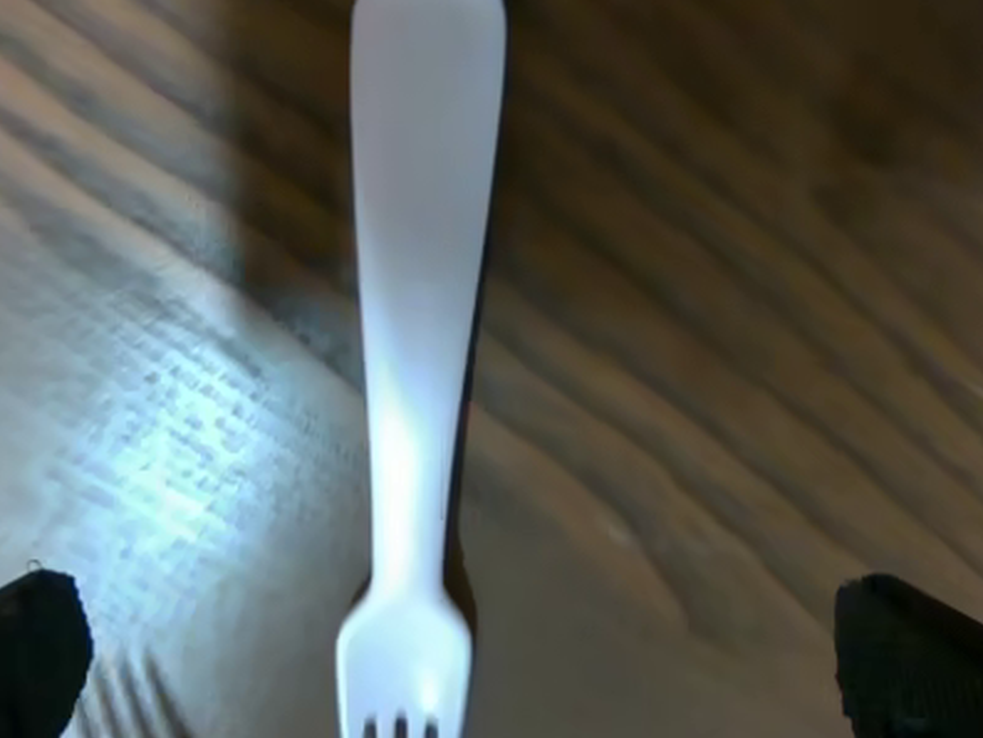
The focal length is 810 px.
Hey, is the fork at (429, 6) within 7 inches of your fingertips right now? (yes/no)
Yes.
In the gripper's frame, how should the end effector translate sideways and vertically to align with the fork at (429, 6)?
Left 0.1 inches; up 2.5 inches.
